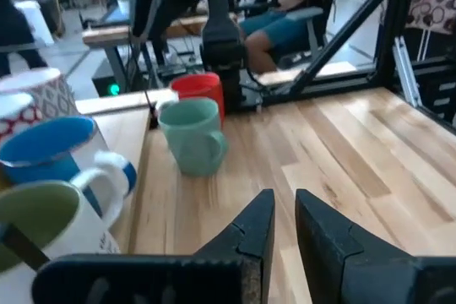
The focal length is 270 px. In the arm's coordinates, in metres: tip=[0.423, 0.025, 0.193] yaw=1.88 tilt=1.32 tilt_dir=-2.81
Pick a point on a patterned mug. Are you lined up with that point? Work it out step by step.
Patterned mug: pixel (40, 81)
Where the gripper would land if lowered vertically: below the picture
Gap right in the picture ~ -0.333 m
Gap up in the picture ~ 0.296 m
Picture right, in the arm's axes = (cos(yaw), sin(yaw)) = (cos(1.88), sin(1.88)) = (-0.304, 0.953)
Picture up, in the arm's axes = (-sin(yaw), cos(yaw)) = (-0.953, -0.304)
Move = gap right * picture right + gap up * picture up = -0.333 * (-0.304, 0.953) + 0.296 * (-0.953, -0.304) = (-0.181, -0.407) m
Target = tip + move = (0.423, 0.025) + (-0.181, -0.407) = (0.242, -0.382) m
Length of the move = sqrt((-0.181)**2 + (-0.407)**2) = 0.445 m
Lined up (within 0.02 m)? 0.445 >= 0.02, so no
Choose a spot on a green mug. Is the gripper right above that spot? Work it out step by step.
Green mug: pixel (188, 136)
Where the gripper would land if lowered vertically: below the picture
Gap right in the picture ~ -0.124 m
Gap up in the picture ~ 0.244 m
Picture right, in the arm's axes = (cos(yaw), sin(yaw)) = (cos(1.88), sin(1.88)) = (-0.304, 0.953)
Picture up, in the arm's axes = (-sin(yaw), cos(yaw)) = (-0.953, -0.304)
Move = gap right * picture right + gap up * picture up = -0.124 * (-0.304, 0.953) + 0.244 * (-0.953, -0.304) = (-0.195, -0.192) m
Target = tip + move = (0.423, 0.025) + (-0.195, -0.192) = (0.228, -0.167) m
Length of the move = sqrt((-0.195)**2 + (-0.192)**2) = 0.274 m
Lined up (within 0.02 m)? 0.274 >= 0.02, so no
